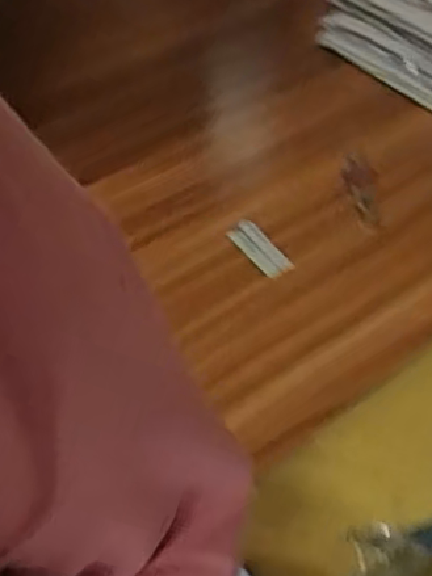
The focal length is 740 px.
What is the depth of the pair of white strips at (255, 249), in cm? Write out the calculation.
Edge pixels: (235, 224), (282, 274)
Actual size ≈ 6.1 cm
Size in the image = √((282 - 235)² + (274 - 224)²) = 69 px
Depth = focal length · actual size / size in the image = 740 · 6.1 / 69 = 65.4 cm
